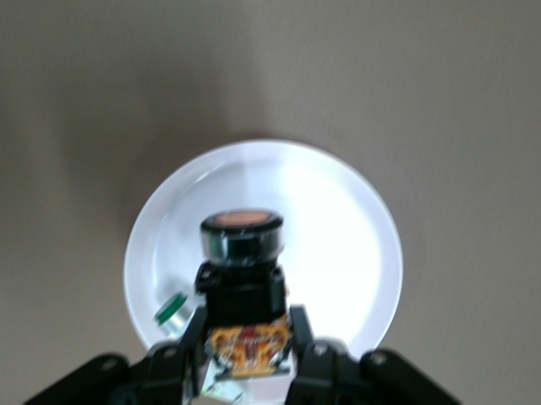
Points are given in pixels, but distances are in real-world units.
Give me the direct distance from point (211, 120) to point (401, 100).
Approx. 12.8 centimetres.
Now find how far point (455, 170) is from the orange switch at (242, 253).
Approx. 18.3 centimetres.
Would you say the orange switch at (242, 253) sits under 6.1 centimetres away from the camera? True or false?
False.
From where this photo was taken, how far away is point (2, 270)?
Approx. 22.4 centimetres.
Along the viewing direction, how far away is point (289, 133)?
Approx. 22.0 centimetres.
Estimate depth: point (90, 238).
Approx. 22.4 centimetres.
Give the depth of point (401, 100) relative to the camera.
Approx. 22.0 centimetres.
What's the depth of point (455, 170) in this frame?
Approx. 23.1 centimetres.
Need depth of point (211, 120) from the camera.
Approx. 21.5 centimetres.
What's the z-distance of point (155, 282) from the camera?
Approx. 22.6 centimetres.
